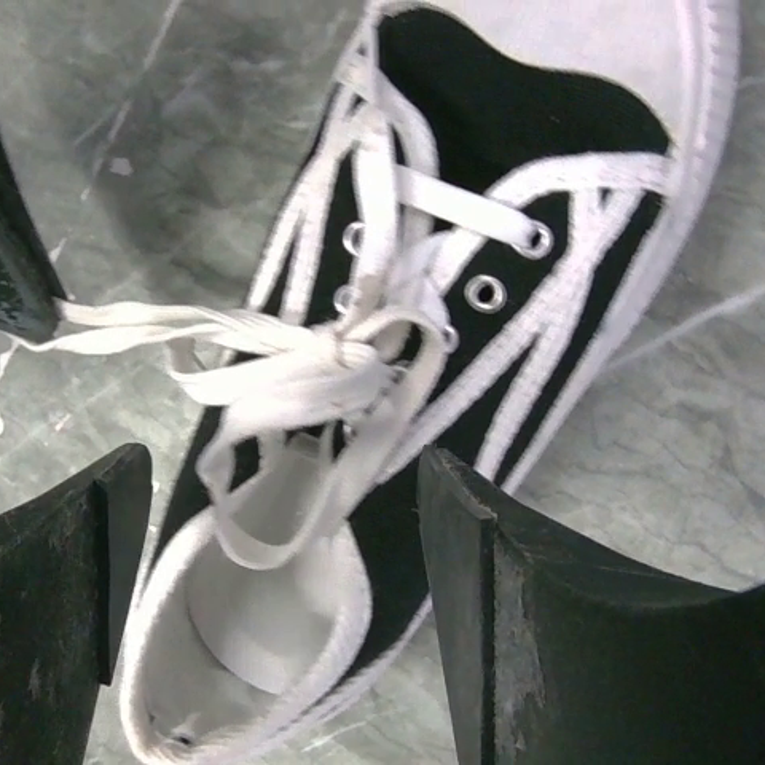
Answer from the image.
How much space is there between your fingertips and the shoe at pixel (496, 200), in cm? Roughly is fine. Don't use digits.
Eight centimetres.

